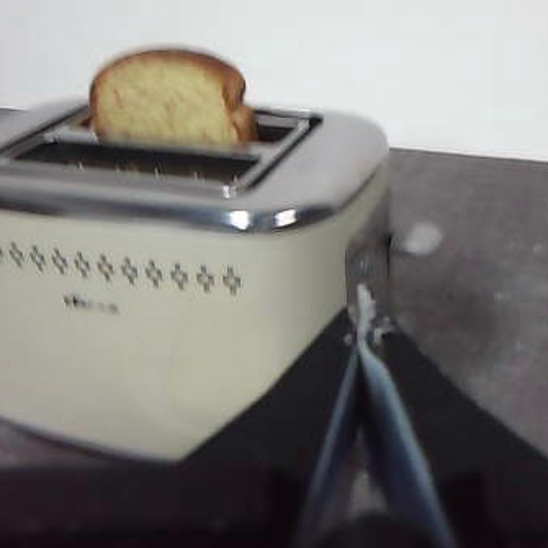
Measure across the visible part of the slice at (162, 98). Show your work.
Real size ~ 9.7 cm
Edges: (89, 98), (244, 98)
Apparent size = 244 - 89 = 155 px
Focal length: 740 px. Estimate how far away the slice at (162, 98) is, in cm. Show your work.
Depth = focal length * real size / apparent size = 740 * 9.7 / 155 = 46.3 cm
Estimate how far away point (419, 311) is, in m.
0.57
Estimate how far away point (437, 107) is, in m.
0.82
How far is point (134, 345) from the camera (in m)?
0.38
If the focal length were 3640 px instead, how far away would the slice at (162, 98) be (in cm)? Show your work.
Depth = focal length * real size / apparent size = 3640 * 9.7 / 155 = 227.8 cm
